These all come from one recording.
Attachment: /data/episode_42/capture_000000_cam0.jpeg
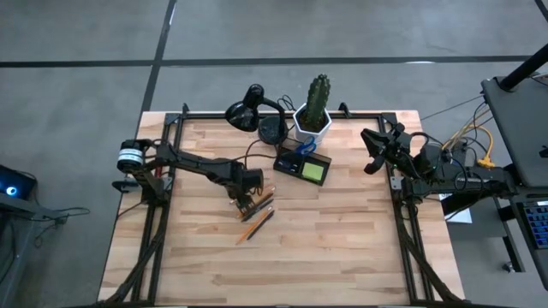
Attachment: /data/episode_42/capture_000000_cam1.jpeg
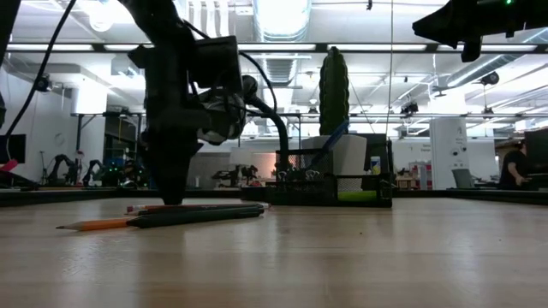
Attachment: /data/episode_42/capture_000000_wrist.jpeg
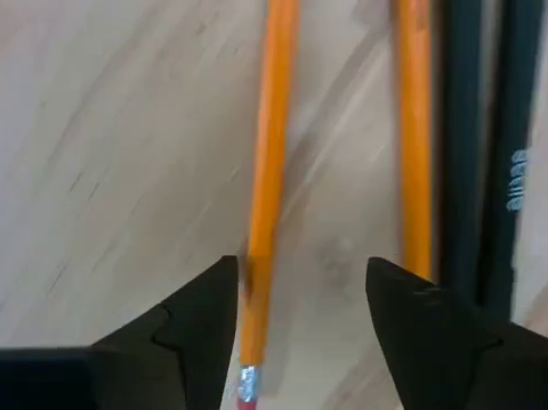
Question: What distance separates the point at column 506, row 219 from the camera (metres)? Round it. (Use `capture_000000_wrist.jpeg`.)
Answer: ~0.11 m

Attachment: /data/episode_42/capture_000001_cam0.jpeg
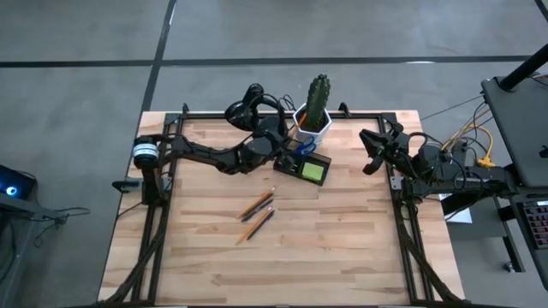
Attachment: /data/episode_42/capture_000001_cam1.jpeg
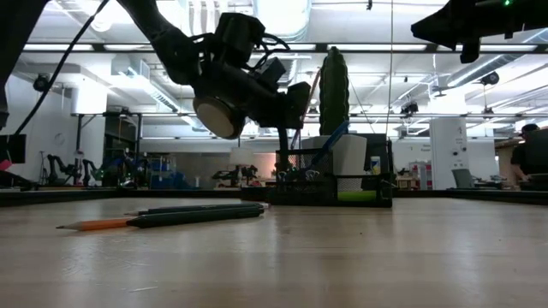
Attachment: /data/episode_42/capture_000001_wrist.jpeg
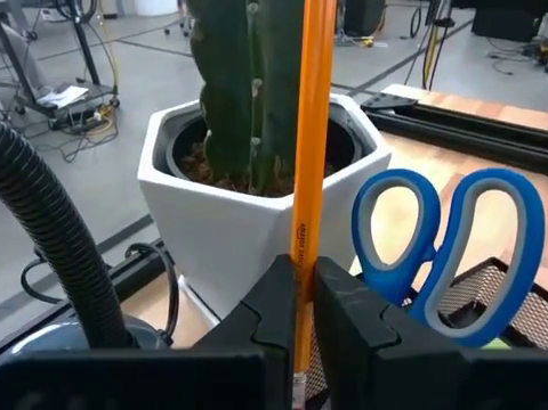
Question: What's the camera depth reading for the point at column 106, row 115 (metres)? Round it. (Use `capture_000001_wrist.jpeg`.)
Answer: ~2.27 m

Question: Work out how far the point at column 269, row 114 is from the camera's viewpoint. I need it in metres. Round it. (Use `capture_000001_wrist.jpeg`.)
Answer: ~0.18 m

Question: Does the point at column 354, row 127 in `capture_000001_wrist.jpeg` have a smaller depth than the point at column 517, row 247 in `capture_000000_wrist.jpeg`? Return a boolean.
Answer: False

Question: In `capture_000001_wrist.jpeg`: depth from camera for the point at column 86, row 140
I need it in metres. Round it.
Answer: ~2.11 m

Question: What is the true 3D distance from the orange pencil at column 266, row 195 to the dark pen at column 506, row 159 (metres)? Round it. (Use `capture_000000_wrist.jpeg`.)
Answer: ~0.07 m

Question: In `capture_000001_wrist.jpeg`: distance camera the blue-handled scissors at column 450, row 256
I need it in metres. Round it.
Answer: ~0.13 m

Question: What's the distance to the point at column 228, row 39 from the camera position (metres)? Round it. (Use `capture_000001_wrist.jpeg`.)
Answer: ~0.16 m

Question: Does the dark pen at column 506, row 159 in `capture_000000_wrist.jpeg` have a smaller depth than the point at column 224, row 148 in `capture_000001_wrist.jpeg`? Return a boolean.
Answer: True

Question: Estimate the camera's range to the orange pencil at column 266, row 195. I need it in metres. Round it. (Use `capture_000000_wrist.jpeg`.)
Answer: ~0.11 m

